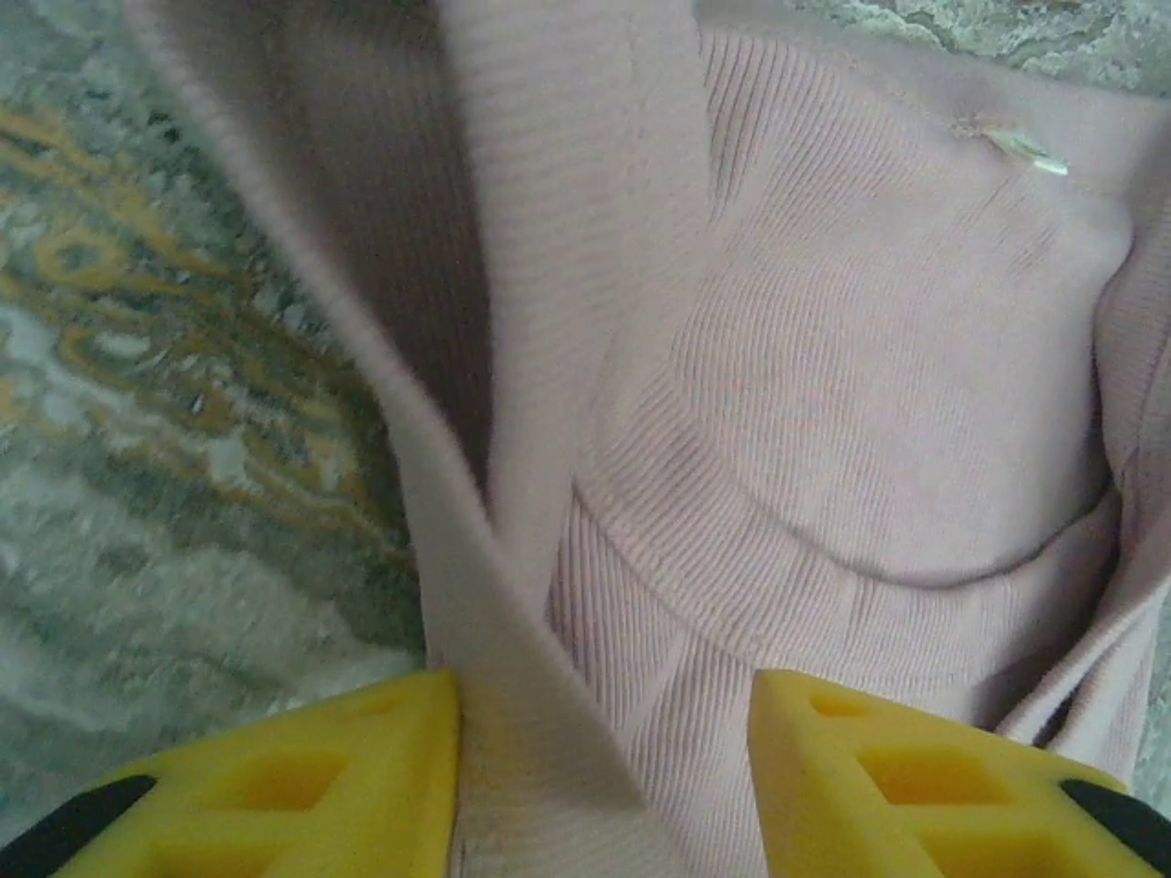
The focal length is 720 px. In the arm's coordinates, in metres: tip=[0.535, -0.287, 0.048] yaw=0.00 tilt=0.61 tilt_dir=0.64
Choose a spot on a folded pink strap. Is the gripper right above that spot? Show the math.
Folded pink strap: at (531, 549)
Spot straight below the gripper: (600, 706)
Offset right in the image ~ -0.004 m
Offset up in the image ~ 0.019 m
Image right, in the arm's axes = (cos(yaw), sin(yaw)) = (cos(0.00), sin(0.00)) = (1.000, 0.000)
Image up, in the arm's axes = (-sin(yaw), cos(yaw)) = (0.000, 1.000)
Move = offset right * image right + offset up * image up = -0.004 * (1.000, 0.000) + 0.019 * (0.000, 1.000) = (-0.004, 0.019) m
Goal = tip + move = (0.535, -0.287) + (-0.004, 0.019) = (0.531, -0.268) m
Distance to move = sqrt((-0.004)**2 + 0.019**2) = 0.019 m
Lined up (within 0.02 m)? 0.019 < 0.02, so yes
